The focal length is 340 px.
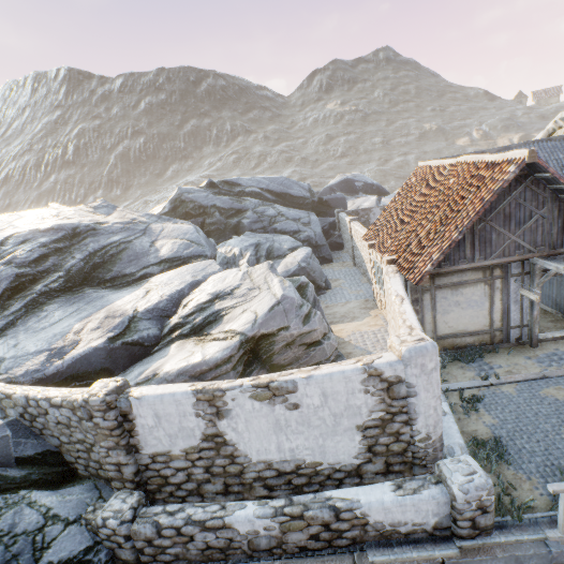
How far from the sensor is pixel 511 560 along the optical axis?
5662 mm

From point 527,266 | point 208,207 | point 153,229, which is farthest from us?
point 208,207

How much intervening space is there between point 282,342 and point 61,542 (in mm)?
6416

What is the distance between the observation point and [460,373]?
406 inches

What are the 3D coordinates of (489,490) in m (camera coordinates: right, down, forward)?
(3.40, 3.42, 5.62)

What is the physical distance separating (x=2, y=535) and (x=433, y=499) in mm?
7392

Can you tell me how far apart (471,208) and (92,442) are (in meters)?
10.8

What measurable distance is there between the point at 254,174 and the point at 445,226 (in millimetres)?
65364

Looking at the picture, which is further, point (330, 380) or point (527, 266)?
point (527, 266)

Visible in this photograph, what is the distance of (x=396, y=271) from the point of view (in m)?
11.0

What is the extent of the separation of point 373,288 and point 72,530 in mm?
13832

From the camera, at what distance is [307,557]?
242 inches

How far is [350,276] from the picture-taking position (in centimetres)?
2138

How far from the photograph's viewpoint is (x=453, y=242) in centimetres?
935

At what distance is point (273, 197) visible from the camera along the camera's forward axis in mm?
28717

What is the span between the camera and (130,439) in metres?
6.74

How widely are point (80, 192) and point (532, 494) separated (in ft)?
305

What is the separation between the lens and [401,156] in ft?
223

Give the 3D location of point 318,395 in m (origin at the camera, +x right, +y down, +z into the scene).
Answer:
(0.68, 2.10, 6.36)

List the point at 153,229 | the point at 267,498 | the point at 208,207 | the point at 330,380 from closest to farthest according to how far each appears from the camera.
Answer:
the point at 330,380, the point at 267,498, the point at 153,229, the point at 208,207

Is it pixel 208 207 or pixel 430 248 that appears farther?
pixel 208 207

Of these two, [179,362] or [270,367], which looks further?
[270,367]

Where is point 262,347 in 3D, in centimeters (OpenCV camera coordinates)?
(-59, 196, 1019)
